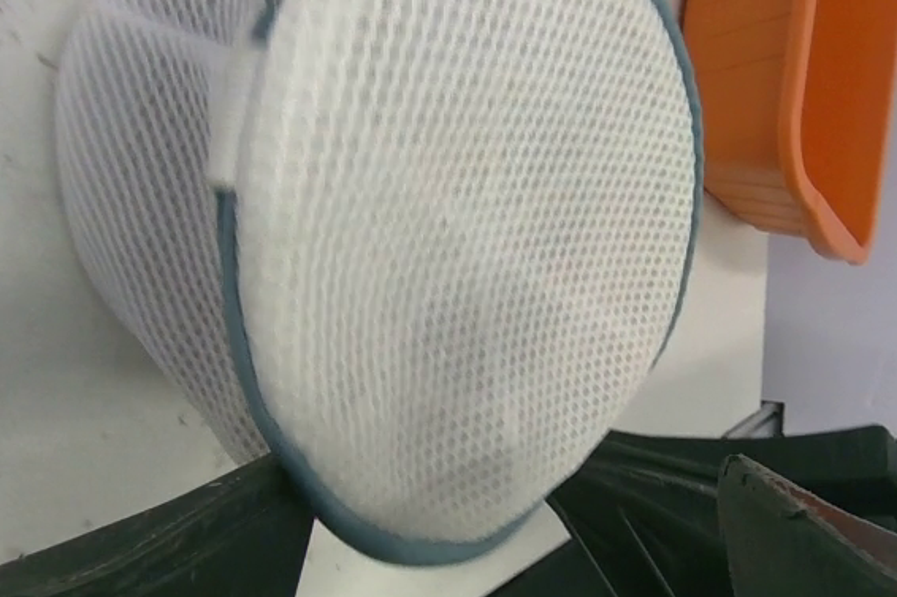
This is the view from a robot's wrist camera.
The orange bin at (x=793, y=56), left of the hand or right of it?
Answer: Right.
What's the along-axis gap between the gripper tips and the orange bin at (x=793, y=56)? Measure in centimetres.
Answer: 34.3 cm.
